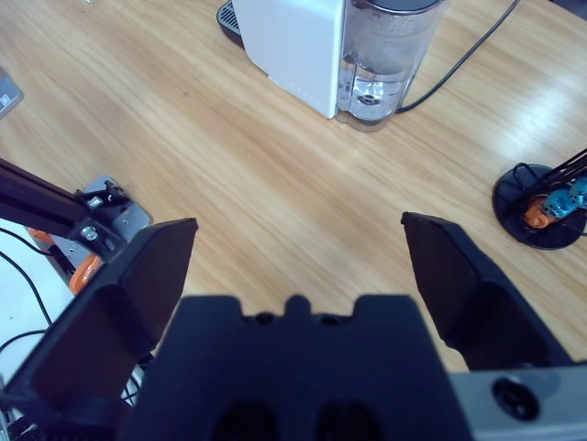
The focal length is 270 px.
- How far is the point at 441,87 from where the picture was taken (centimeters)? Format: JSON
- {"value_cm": 39}
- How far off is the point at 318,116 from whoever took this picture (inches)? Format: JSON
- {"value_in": 16}
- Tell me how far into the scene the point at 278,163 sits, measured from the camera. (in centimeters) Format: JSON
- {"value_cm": 38}
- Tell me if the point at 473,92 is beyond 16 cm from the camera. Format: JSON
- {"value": true}
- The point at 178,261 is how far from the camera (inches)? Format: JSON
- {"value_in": 4}
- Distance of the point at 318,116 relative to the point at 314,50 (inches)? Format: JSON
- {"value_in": 4}
